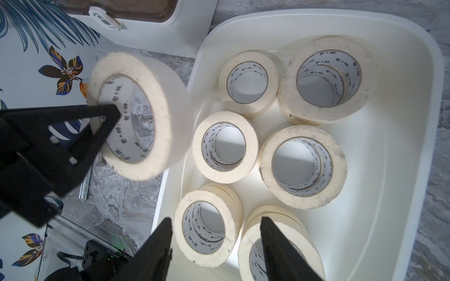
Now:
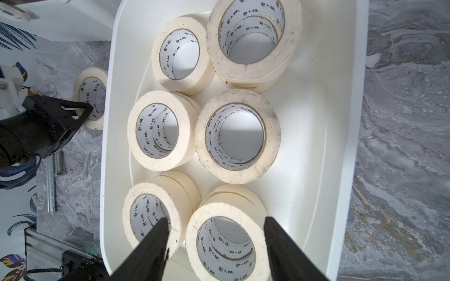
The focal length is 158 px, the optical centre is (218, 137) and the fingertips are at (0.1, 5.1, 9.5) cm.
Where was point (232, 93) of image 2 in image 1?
[304, 128]
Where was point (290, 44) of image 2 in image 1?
[364, 98]
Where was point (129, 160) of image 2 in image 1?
[183, 166]
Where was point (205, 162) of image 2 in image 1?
[269, 184]
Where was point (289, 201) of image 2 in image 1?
[332, 232]
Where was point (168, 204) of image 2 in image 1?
[225, 214]
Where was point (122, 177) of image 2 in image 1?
[176, 181]
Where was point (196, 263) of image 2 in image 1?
[246, 275]
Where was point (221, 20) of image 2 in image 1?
[300, 66]
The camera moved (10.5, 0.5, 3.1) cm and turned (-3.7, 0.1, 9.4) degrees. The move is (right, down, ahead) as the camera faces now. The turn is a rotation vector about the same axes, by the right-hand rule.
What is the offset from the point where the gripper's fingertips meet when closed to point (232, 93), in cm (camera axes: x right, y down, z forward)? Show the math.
Match in image 1: (304, 128)
Lens distortion: small
Corrected for the turn = (304, 128) rotated by (3.7, -0.1, -9.4) degrees = (301, 104)
Disparity in x = 301 - 232 = 69 px
Pixels from centre = 301 - 218 = 83 px
Depth = (focal length * move right - pixels from centre * move ahead) / disparity = (158 * 10.5 - 83 * 3.1) / 69 = (1659 - 257.3) / 69 = 1401.7 / 69 = 20.3 cm
Right of the camera: about 1.9 cm
Down from the camera: about -5.3 cm
Offset = (right, down, depth) - fingertips = (1.9, -5.3, 20.3) - (0.1, 5.1, 9.5) = (1.8, -10.4, 10.8) cm
Between the fingers? no
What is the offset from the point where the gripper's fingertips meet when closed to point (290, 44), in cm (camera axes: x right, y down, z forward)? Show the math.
Match in image 1: (364, 98)
Lens distortion: small
Corrected for the turn = (364, 98) rotated by (3.7, -0.1, -9.4) degrees = (358, 63)
Disparity in x = 358 - 290 = 68 px
Pixels from centre = 358 - 218 = 140 px
Depth = (focal length * move right - pixels from centre * move ahead) / disparity = (158 * 10.5 - 140 * 3.1) / 68 = (1659 - 434) / 68 = 1225 / 68 = 18.0 cm
Right of the camera: about 8.3 cm
Down from the camera: about -9.9 cm
Offset = (right, down, depth) - fingertips = (8.3, -9.9, 18.0) - (0.1, 5.1, 9.5) = (8.2, -15.0, 8.5) cm
Between the fingers? no
